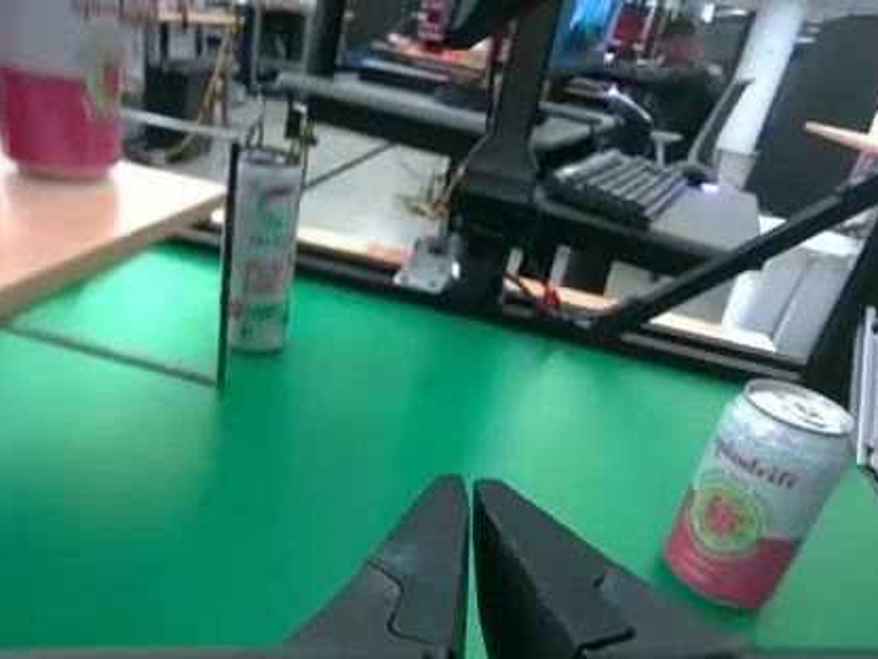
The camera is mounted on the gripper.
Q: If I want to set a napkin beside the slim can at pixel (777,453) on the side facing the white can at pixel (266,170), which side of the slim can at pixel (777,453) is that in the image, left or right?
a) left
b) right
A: a
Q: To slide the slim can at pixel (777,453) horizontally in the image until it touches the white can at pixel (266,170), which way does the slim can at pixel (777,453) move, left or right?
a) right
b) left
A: b
